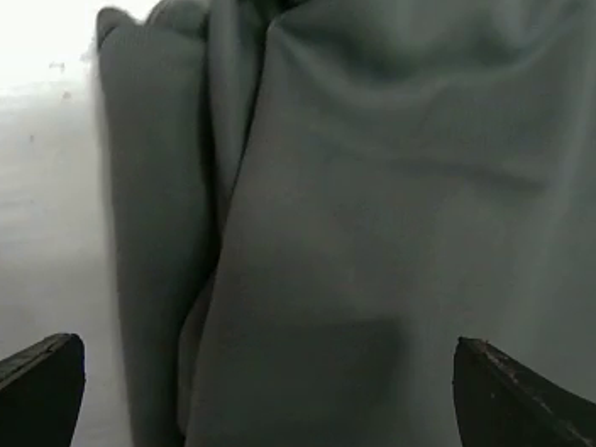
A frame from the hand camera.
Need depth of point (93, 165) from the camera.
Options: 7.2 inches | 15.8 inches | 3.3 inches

7.2 inches

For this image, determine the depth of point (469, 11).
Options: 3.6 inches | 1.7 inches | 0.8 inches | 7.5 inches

7.5 inches

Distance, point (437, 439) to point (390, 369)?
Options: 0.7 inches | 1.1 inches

1.1 inches

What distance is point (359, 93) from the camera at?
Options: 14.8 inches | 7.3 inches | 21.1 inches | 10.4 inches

7.3 inches

